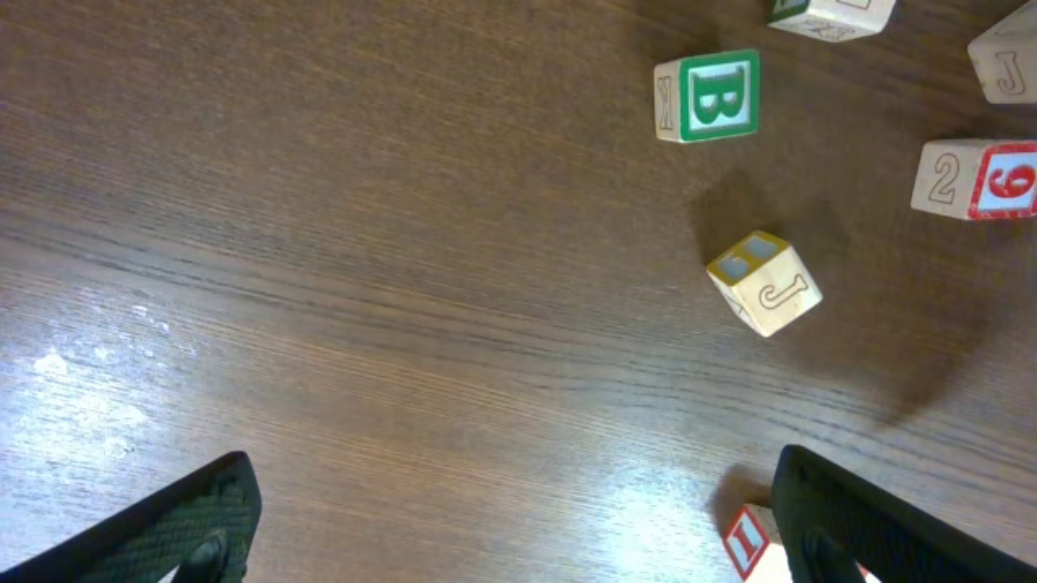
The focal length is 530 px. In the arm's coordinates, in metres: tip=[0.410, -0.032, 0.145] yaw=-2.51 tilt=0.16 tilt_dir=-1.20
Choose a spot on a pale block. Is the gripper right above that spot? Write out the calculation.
Pale block: pixel (762, 277)
Spot straight below the gripper: (503, 266)
Gap right in the picture: about 0.108 m
Gap up in the picture: about 0.003 m
Picture right, in the arm's axes = (cos(yaw), sin(yaw)) = (cos(-2.51), sin(-2.51)) = (-0.807, -0.590)
Picture up, in the arm's axes = (-sin(yaw), cos(yaw)) = (0.590, -0.807)
Move = gap right * picture right + gap up * picture up = 0.108 * (-0.807, -0.590) + 0.003 * (0.590, -0.807) = (-0.085, -0.066) m
New position = tip + move = (0.410, -0.032) + (-0.085, -0.066) = (0.325, -0.098) m
Length of the move = sqrt((-0.085)^2 + (-0.066)^2) = 0.108 m
Lined up (within 0.02 m)? 0.108 >= 0.02, so no
